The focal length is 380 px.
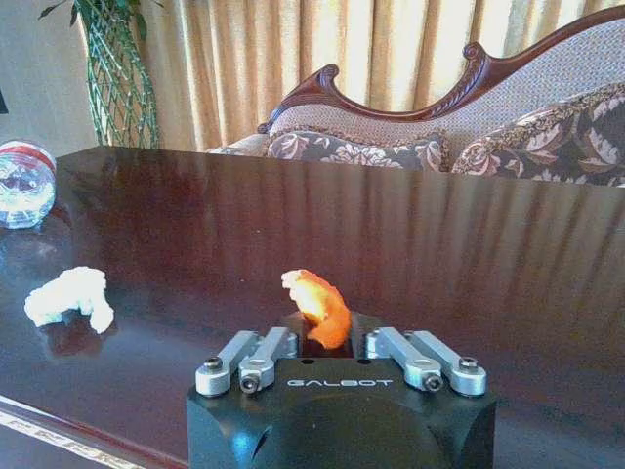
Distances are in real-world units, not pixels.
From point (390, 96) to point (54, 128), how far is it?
2.024 meters

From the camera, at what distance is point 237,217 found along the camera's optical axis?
0.388 meters

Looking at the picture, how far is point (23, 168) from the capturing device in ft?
1.222

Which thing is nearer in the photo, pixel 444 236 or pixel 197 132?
pixel 444 236

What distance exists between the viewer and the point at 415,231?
0.353 meters

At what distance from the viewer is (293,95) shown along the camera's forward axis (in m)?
1.684

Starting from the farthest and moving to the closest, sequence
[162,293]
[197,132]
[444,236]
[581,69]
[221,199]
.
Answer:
1. [197,132]
2. [581,69]
3. [221,199]
4. [444,236]
5. [162,293]

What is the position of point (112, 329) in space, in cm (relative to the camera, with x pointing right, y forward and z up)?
(-12.2, 23.7, -5.8)

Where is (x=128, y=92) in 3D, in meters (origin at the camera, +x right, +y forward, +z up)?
(-0.851, 1.801, 0.686)

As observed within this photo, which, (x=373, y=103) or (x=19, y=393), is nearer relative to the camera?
(x=19, y=393)

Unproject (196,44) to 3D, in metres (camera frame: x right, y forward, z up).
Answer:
(-0.661, 2.262, 1.147)

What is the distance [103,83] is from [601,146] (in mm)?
2002

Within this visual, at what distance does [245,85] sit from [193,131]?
0.471 metres

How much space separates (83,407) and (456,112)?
159.2 cm

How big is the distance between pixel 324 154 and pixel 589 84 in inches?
36.20

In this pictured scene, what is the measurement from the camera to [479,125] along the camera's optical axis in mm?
1441

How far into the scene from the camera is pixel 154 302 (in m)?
0.262

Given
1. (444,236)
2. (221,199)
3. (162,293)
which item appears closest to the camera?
(162,293)

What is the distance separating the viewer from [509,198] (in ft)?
1.375

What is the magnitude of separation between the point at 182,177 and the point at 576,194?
48.0cm

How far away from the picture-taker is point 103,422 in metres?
0.179

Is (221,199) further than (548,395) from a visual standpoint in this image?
Yes

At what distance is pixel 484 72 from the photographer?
4.727ft
